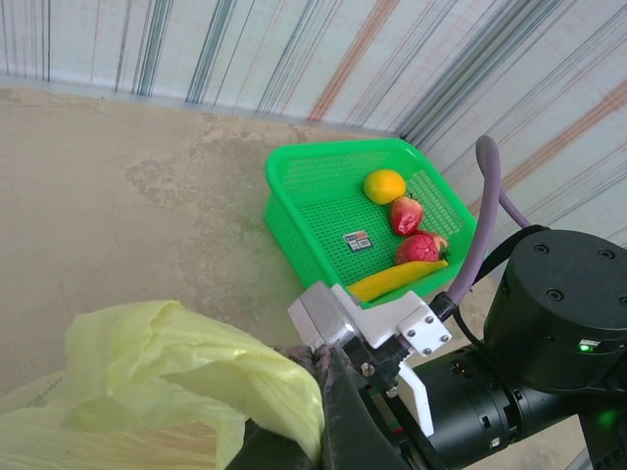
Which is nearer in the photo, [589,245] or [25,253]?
[589,245]

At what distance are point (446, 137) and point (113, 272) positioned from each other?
2.587 feet

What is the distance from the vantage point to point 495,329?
19.1cm

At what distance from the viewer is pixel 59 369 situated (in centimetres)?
33.5

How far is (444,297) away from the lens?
0.521 ft

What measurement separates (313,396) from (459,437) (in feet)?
0.52

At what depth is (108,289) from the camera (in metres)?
0.40

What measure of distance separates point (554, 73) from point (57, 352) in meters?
0.90

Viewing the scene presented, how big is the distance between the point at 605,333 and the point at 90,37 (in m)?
0.63

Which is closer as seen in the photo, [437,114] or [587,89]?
[587,89]

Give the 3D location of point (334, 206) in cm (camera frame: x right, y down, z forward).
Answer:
(4.3, -4.5, 65.7)

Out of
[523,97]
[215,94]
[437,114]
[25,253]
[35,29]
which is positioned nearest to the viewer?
[25,253]

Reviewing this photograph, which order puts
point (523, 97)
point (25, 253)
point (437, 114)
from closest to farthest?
point (25, 253) < point (523, 97) < point (437, 114)

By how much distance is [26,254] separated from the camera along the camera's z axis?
1.246 feet

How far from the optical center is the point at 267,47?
2.074ft

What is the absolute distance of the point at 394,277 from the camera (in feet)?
1.89

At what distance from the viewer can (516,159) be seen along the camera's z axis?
31.15 inches

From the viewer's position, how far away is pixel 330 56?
0.70 meters

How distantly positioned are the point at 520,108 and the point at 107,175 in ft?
2.54

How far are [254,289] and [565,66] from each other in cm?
71.3

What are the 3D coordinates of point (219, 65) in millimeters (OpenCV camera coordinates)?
(-147, -275, 624)

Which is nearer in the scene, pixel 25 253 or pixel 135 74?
pixel 25 253

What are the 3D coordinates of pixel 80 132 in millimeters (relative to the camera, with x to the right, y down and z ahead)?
(-299, -130, 494)
